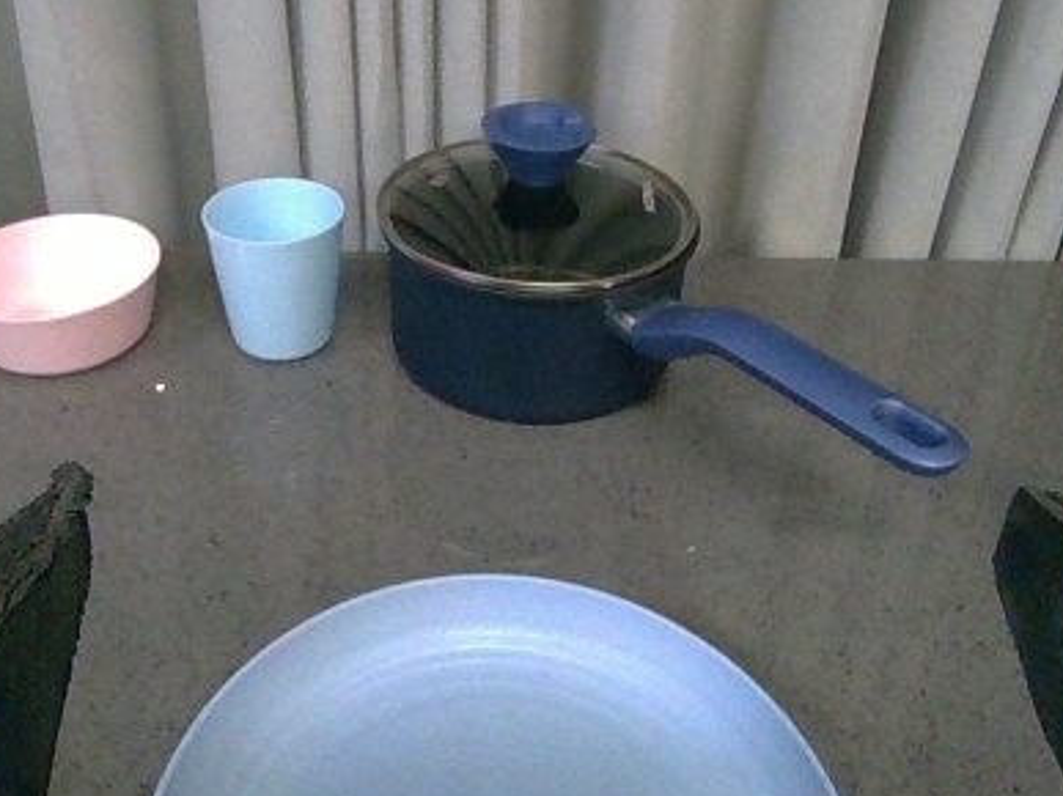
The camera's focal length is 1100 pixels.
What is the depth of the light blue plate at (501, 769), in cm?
36.2
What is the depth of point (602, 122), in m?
0.695
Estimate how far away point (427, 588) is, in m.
0.416
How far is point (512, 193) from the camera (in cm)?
58.1
